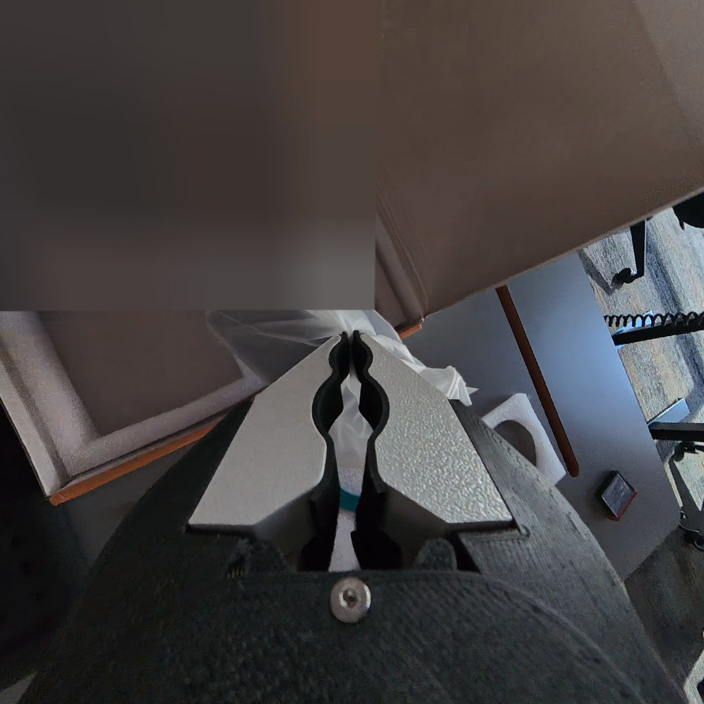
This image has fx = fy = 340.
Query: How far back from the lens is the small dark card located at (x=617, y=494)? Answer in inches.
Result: ~17.5 in.
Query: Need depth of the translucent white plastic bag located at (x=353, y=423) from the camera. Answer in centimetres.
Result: ~14.9 cm.
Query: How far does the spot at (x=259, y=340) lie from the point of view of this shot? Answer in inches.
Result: ~6.0 in.
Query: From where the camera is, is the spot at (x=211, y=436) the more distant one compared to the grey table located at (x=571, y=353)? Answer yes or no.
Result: No.
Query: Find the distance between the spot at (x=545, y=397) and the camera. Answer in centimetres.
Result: ~44.7 cm.
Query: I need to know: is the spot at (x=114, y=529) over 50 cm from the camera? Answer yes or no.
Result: No.
